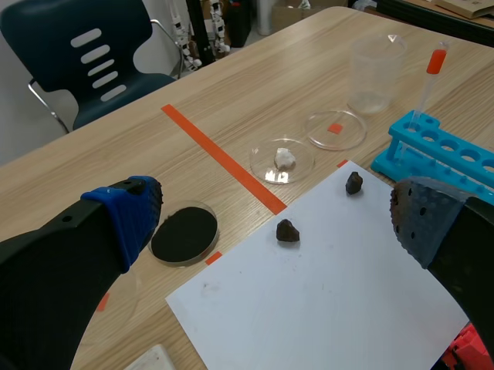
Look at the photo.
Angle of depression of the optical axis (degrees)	49
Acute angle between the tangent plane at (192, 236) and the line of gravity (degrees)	88
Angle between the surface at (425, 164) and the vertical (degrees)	85
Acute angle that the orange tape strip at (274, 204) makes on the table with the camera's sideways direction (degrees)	52
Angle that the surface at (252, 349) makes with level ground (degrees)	0
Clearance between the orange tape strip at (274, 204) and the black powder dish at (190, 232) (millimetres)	58
